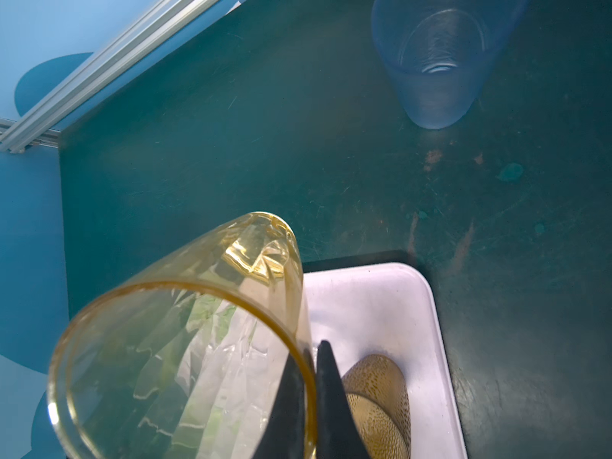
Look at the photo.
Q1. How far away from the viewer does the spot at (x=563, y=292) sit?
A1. Approx. 9.4 inches

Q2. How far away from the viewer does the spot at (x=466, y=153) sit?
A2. Approx. 10.4 inches

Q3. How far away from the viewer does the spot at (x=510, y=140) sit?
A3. Approx. 9.8 inches

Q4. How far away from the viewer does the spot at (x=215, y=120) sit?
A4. Approx. 15.9 inches

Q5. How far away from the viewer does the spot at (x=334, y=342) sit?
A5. Approx. 12.9 inches

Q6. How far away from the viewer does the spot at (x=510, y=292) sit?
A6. Approx. 10.0 inches

